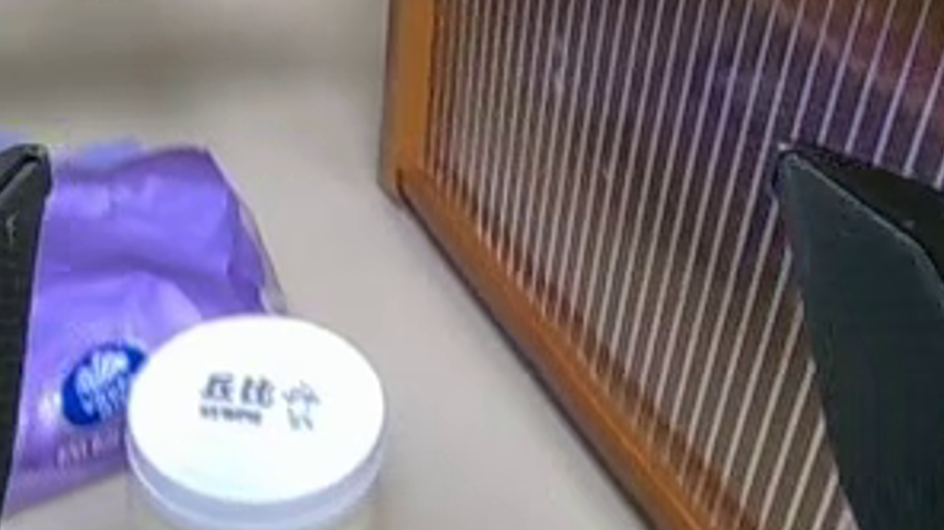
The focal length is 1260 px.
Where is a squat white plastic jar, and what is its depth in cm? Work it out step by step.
Position in the image: (250, 407)
Endpoints: (135, 523), (377, 523)
Size in the image = 377 − 135 = 242 px
Real size ≈ 4.9 cm
Depth = focal length × real size ÷ size in the image = 1260 × 4.9 ÷ 242 = 25.5 cm
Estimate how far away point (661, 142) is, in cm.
31.2
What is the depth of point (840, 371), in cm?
9.6
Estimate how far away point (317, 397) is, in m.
0.255
